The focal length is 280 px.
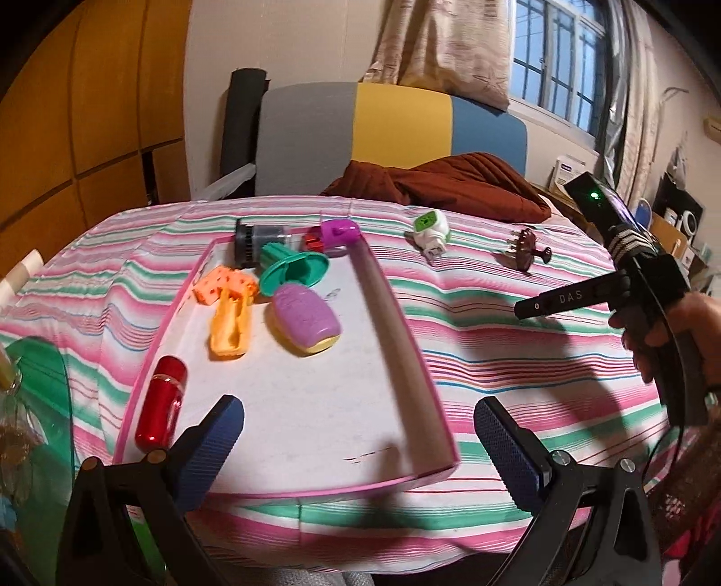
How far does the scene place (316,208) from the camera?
1.487ft

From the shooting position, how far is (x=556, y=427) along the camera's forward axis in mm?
157

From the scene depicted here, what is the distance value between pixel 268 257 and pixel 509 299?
0.265 meters

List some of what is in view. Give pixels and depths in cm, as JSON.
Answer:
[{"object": "red metallic cylinder", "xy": [161, 400], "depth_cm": 13.4}, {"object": "shallow pink-rimmed white tray", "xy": [408, 355], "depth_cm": 18.4}, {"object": "purple oval case", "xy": [306, 319], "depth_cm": 19.6}]

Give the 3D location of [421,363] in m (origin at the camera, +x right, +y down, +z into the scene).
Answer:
(0.039, 0.029, 0.165)

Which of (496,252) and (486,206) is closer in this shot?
(496,252)

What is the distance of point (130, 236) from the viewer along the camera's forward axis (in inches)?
15.57

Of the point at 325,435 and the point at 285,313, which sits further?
the point at 285,313

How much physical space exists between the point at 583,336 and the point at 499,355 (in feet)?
0.478

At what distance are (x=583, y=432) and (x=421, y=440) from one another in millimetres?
141

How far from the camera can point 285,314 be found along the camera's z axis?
0.203 metres

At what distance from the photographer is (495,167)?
590 mm

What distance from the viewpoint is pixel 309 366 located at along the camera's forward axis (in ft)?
0.635

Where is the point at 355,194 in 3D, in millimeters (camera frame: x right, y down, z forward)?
(-5, -245, 526)

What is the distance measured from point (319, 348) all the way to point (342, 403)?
45 millimetres

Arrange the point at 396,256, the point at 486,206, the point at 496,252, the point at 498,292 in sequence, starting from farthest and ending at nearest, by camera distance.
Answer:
the point at 486,206, the point at 496,252, the point at 396,256, the point at 498,292

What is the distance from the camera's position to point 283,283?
22.9 cm

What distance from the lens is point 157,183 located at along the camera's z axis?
85.9 cm
